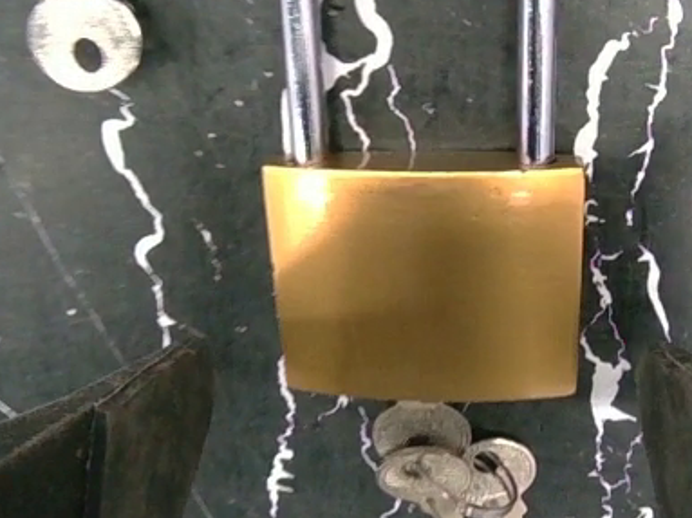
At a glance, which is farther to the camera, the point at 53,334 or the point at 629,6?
the point at 53,334

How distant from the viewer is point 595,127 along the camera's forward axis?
13.9 cm

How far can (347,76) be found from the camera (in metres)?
0.145

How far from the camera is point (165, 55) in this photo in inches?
5.92

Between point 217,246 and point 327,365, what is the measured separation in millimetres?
35

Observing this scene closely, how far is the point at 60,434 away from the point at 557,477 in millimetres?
110

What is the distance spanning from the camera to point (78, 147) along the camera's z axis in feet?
0.529

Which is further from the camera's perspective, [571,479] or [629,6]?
[571,479]

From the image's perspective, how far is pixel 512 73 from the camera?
0.138 m

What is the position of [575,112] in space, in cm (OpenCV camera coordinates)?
(4.2, -2.7, 13.9)

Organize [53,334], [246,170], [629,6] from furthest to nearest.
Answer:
[53,334], [246,170], [629,6]

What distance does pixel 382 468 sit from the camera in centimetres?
16.3

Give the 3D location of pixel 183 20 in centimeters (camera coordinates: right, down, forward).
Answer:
(-2.9, -4.3, 14.7)

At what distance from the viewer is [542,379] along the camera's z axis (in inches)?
5.55

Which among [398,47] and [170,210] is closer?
[398,47]

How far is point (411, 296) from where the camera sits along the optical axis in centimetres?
14.0

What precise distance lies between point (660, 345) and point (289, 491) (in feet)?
0.303

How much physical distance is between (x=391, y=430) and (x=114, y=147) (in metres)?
0.079

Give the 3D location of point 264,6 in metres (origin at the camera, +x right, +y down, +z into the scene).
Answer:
(-0.014, -0.045, 0.143)

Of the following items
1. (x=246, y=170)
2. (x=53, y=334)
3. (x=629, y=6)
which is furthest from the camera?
(x=53, y=334)

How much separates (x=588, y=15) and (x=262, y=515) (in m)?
0.133

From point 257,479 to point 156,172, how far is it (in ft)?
0.244

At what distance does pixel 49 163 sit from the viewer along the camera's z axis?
164 millimetres
